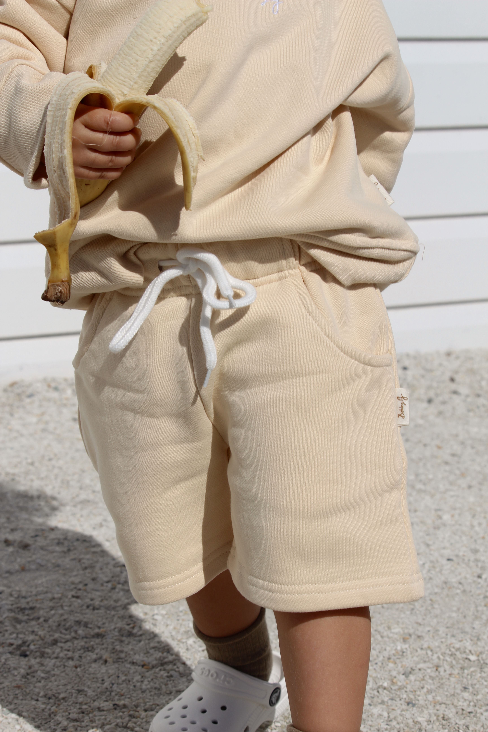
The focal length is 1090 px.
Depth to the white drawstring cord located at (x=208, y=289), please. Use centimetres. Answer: It's about 75.7 centimetres away.
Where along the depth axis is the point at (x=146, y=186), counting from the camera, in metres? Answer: Roughly 0.788 metres from the viewpoint.
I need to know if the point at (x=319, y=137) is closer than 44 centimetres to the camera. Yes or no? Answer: no
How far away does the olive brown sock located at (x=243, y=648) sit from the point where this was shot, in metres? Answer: It's roughly 0.982 metres from the lens.
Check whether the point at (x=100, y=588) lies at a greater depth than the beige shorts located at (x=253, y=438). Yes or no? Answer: yes
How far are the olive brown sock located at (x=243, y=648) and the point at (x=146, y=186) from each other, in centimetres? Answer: Around 43.7 centimetres, point to point.
